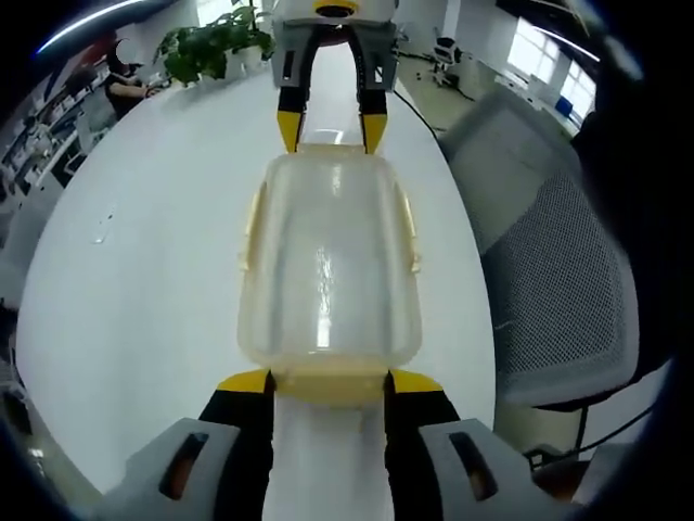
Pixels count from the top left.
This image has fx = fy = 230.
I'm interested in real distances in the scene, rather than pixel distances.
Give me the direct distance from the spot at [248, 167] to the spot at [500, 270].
37.6 cm
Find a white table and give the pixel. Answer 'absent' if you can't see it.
[142, 281]
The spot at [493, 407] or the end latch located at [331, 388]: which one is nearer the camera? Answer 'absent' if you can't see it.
the end latch located at [331, 388]
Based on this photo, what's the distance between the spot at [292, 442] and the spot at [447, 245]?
26.2 cm
